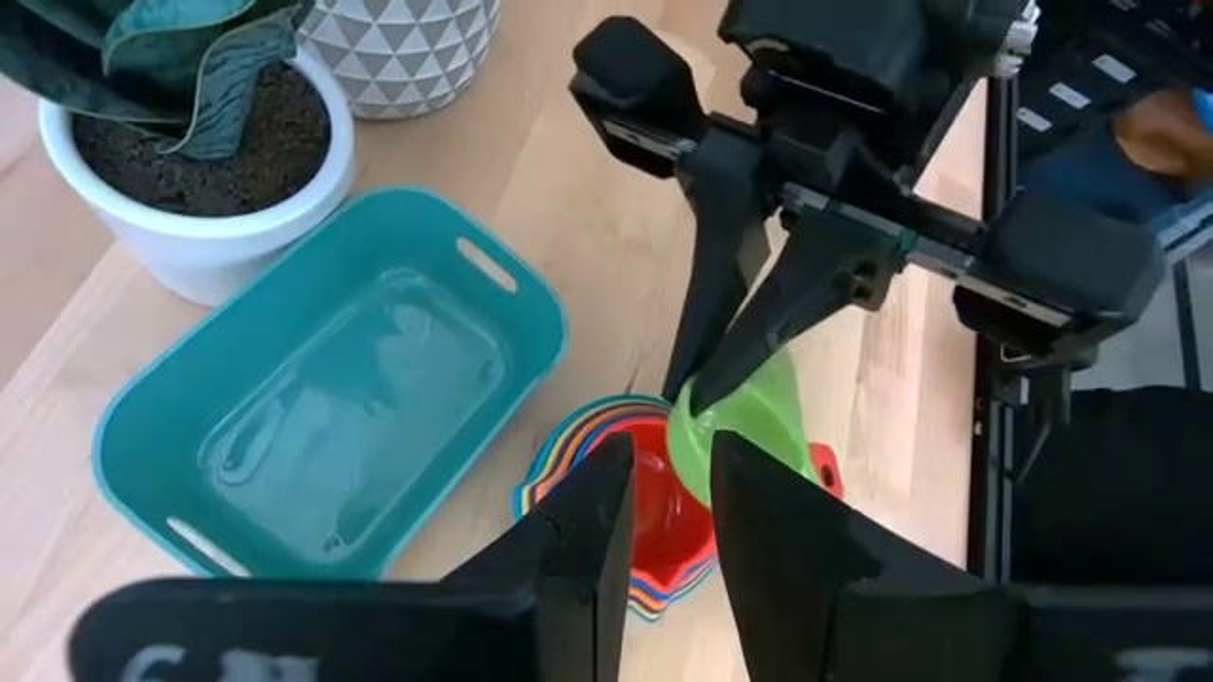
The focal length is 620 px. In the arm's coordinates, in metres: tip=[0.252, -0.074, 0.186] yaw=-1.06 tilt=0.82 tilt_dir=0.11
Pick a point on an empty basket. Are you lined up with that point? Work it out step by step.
Empty basket: pixel (173, 406)
Spot straight below the gripper: (469, 541)
Gap right in the image ≈ -0.118 m
Gap up in the image ≈ 0.041 m
Image right, in the arm's axes = (cos(yaw), sin(yaw)) = (cos(-1.06), sin(-1.06)) = (0.489, -0.872)
Image up, in the arm's axes = (-sin(yaw), cos(yaw)) = (0.872, 0.489)
Move = gap right × image right + gap up × image up = -0.118 × (0.489, -0.872) + 0.041 × (0.872, 0.489) = (-0.022, 0.123) m
Goal = tip + move = (0.252, -0.074) + (-0.022, 0.123) = (0.230, 0.049) m
Length of the move = √((-0.022)² + 0.123²) = 0.125 m
Lined up (within 0.02 m)? 0.125 ≥ 0.02, so no
